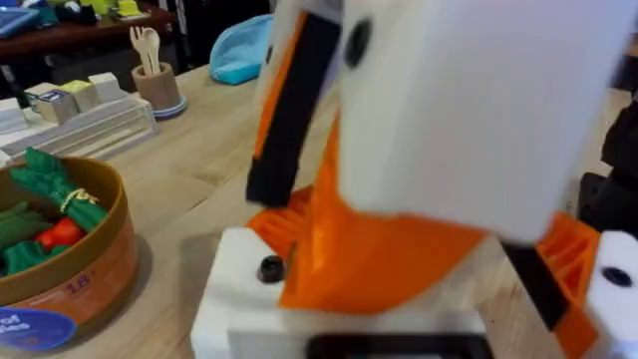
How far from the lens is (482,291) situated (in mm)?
343

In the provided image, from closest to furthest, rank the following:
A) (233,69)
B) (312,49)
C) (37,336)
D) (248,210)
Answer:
(312,49)
(37,336)
(248,210)
(233,69)

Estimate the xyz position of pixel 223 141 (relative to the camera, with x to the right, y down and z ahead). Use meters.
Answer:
(-0.136, -0.062, 0.532)

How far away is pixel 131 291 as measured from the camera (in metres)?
0.321

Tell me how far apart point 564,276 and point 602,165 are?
56.4 centimetres

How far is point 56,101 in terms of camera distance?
1.454 feet

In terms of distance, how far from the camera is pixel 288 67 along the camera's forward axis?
175 mm

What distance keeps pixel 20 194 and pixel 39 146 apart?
151 millimetres

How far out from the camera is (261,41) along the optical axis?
0.713 m

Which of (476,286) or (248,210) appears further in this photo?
(248,210)

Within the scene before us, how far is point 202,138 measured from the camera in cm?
53.8

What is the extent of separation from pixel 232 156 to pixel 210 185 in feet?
0.225

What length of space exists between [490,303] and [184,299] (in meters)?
0.278

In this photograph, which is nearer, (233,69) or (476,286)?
(476,286)

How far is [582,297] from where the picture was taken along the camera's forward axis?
0.076 metres

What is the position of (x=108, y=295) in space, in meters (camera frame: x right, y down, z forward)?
(-0.164, 0.089, 0.286)

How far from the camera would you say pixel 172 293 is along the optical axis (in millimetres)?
328

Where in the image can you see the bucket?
(111,203)
